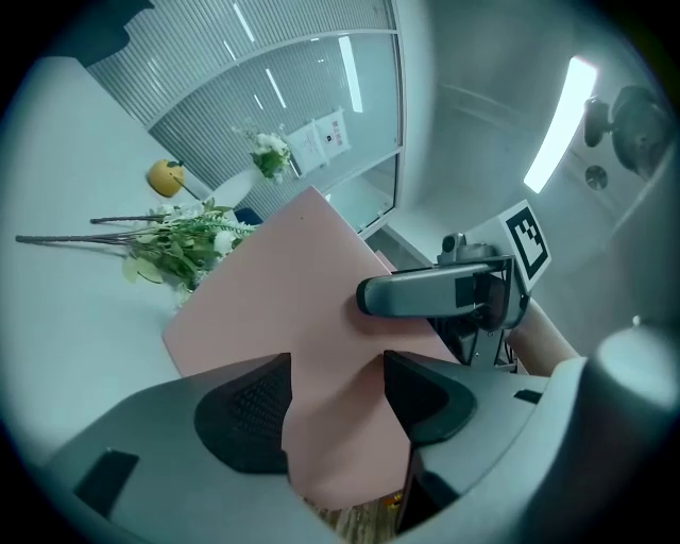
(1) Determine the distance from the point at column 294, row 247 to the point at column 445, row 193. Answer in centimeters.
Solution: 319.0 centimetres.
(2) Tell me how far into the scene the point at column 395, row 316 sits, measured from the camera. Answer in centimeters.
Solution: 8.9 centimetres.
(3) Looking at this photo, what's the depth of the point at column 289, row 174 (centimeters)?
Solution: 105.0 centimetres.
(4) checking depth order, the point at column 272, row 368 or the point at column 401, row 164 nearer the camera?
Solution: The point at column 272, row 368.
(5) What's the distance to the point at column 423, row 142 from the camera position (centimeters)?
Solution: 149.1 centimetres.
